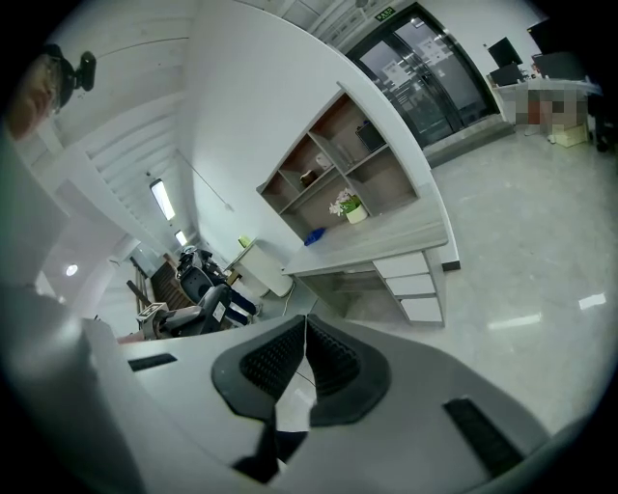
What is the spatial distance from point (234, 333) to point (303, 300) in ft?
4.913

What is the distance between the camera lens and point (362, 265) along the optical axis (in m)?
0.605

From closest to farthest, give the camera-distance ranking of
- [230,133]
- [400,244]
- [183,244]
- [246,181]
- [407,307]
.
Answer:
1. [400,244]
2. [407,307]
3. [230,133]
4. [246,181]
5. [183,244]

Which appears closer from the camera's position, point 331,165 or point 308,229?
point 331,165

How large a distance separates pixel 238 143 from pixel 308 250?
1.111 meters

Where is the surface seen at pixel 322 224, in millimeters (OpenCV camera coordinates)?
(101, -170, 1165)

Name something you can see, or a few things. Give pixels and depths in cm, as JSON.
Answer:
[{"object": "table", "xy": [381, 243], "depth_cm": 53.7}]

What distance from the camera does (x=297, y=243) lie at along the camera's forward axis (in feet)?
5.395

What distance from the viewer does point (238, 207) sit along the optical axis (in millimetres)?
1774

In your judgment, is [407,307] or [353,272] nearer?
[407,307]

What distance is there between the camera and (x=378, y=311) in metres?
1.045

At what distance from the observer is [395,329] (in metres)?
0.842

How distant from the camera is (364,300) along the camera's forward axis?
1.215 m

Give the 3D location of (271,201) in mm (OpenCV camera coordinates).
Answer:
(-301, -354, 1119)

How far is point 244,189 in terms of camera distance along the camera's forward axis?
144.9cm

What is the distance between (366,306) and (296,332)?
126.2 cm

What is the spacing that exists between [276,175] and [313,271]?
685 millimetres

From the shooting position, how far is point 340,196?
2.802ft
